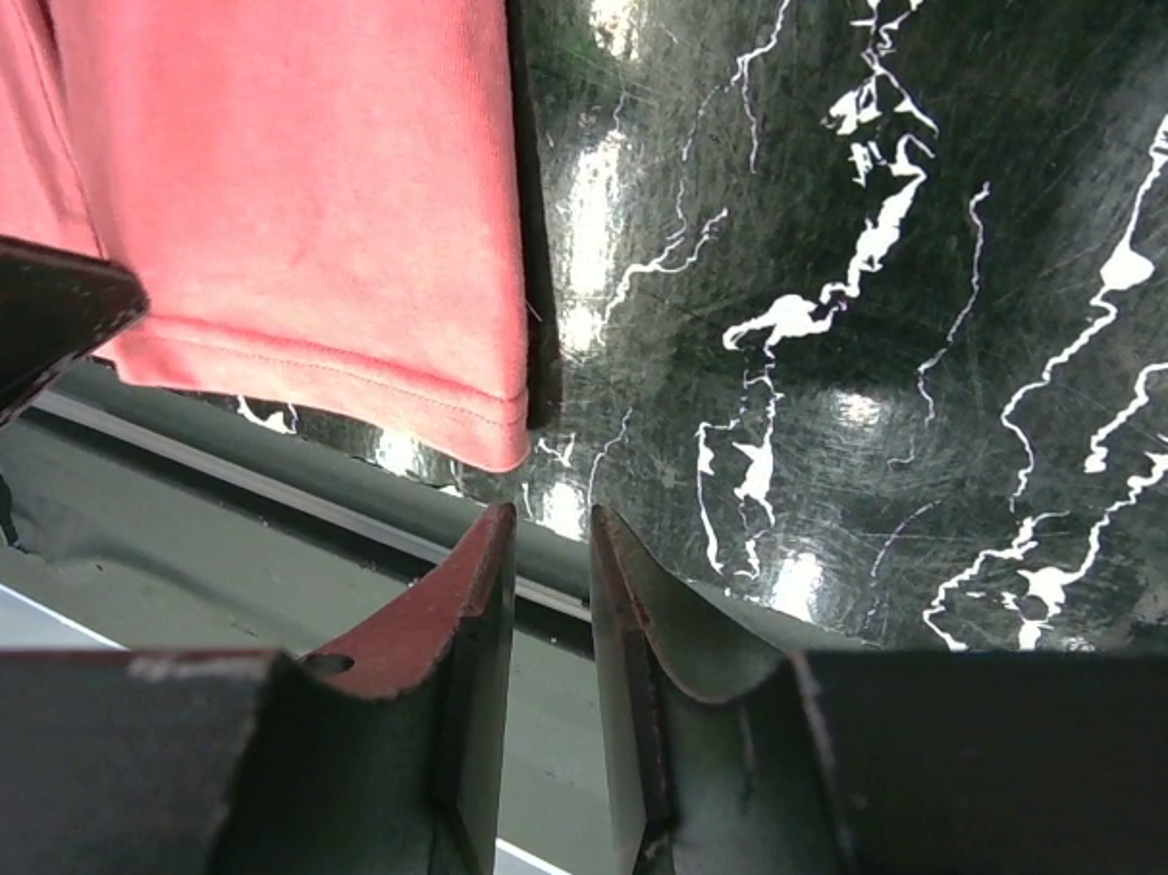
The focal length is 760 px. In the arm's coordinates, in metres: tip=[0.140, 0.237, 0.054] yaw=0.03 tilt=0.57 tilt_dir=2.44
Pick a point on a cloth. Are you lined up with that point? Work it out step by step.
Cloth: pixel (266, 133)
Going straight down, the gripper lands at: (631, 425)
Error right in the picture ≈ -0.093 m
Error up in the picture ≈ 0.064 m
Picture right, in the arm's axes = (cos(yaw), sin(yaw)) = (cos(0.03), sin(0.03)) = (1.000, 0.030)
Picture up, in the arm's axes = (-sin(yaw), cos(yaw)) = (-0.030, 1.000)
Move = error right × picture right + error up × picture up = -0.093 × (1.000, 0.030) + 0.064 × (-0.030, 1.000) = (-0.095, 0.061) m
Goal = tip + move = (0.140, 0.237) + (-0.095, 0.061) = (0.045, 0.298) m
Distance to move = √((-0.095)² + 0.061²) = 0.113 m
Lined up (within 0.02 m)? 0.113 ≥ 0.02, so no
